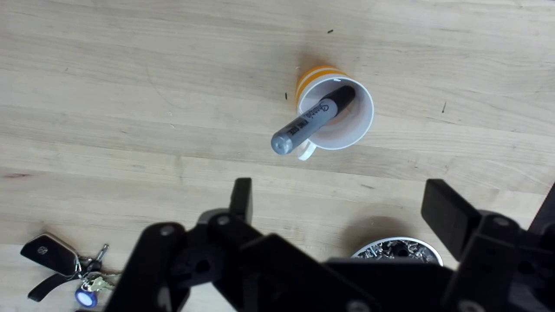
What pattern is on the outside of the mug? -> Orange and white stripes
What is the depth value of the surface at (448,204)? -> 13.7 centimetres
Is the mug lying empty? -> No, there is a marker in it.
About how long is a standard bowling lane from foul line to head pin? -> It is about 18 metres, or 60 feet, long.
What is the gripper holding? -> The gripper isn't holding anything.
